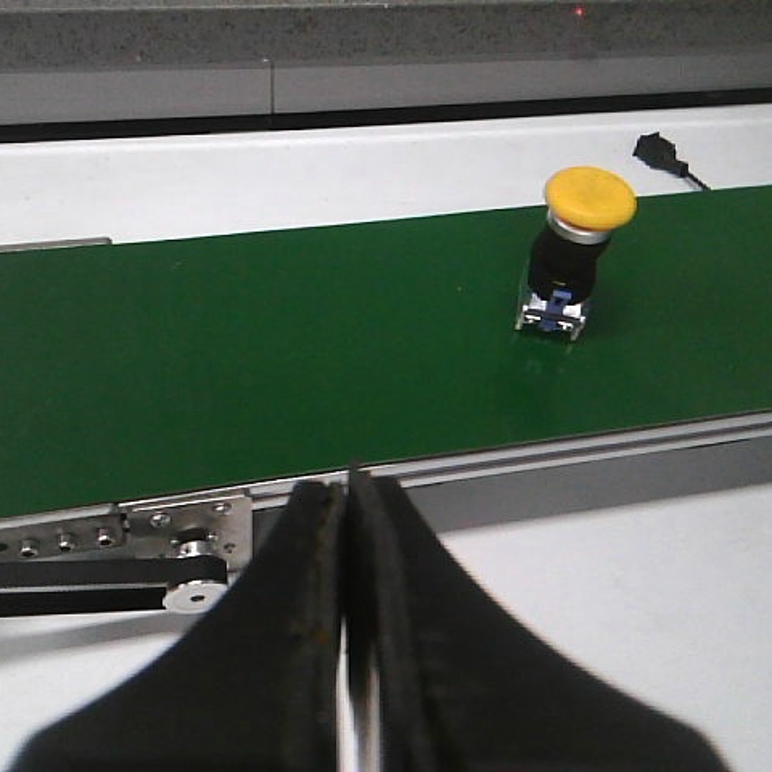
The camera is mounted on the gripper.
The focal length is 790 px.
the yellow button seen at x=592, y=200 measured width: 0.036 metres
